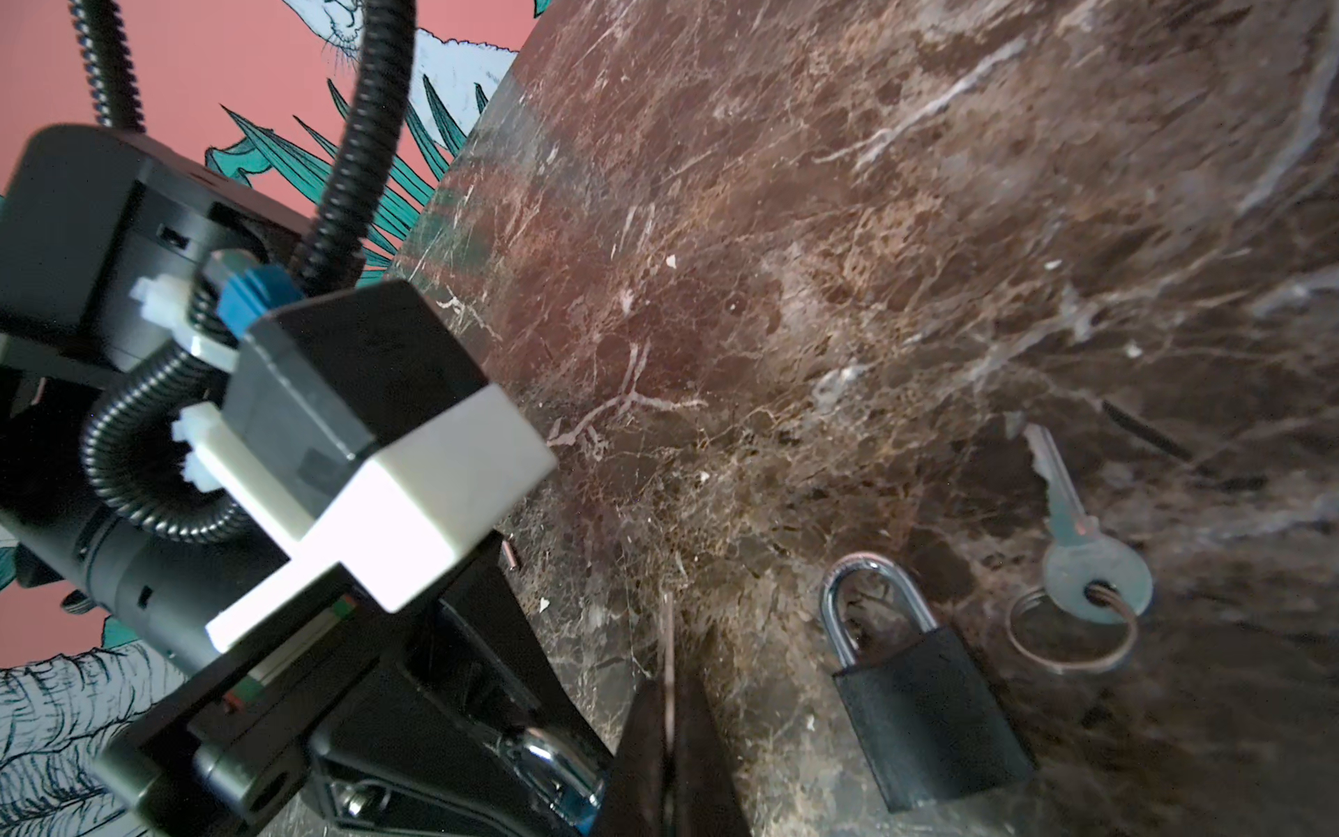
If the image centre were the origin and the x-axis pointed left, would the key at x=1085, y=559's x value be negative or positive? negative
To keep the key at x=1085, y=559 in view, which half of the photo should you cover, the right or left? left
